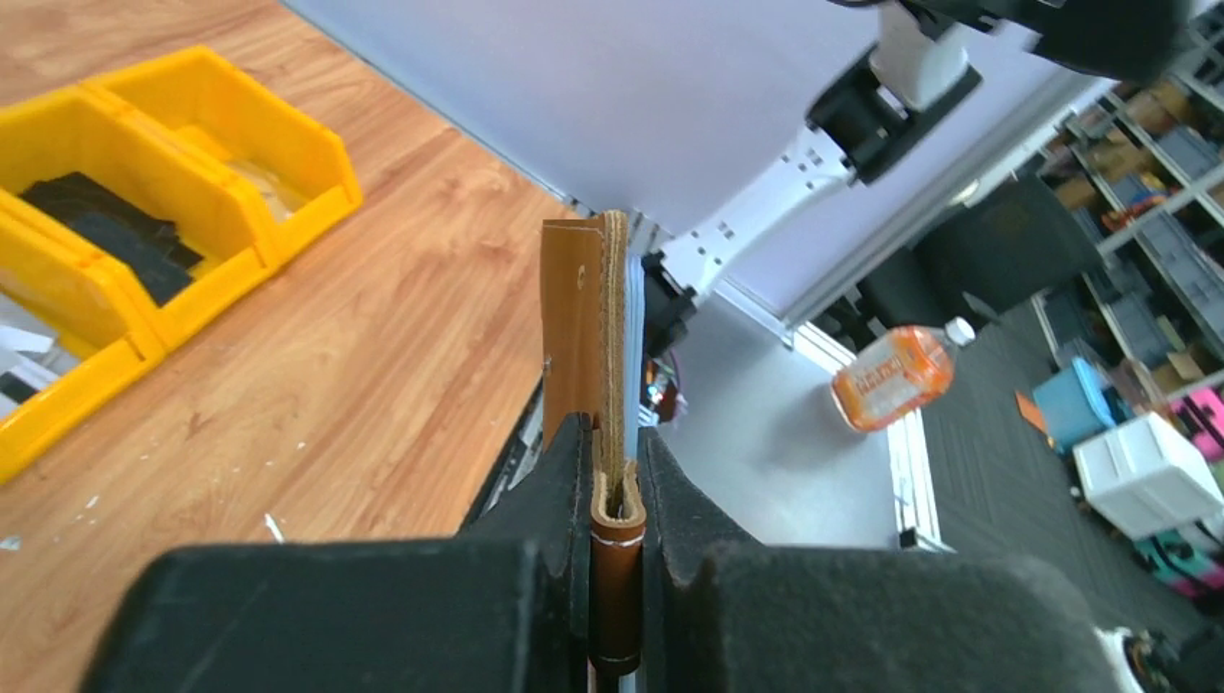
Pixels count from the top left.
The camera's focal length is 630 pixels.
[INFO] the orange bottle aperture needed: 10.7 cm
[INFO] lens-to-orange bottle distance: 82.7 cm
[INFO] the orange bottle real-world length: 19.8 cm
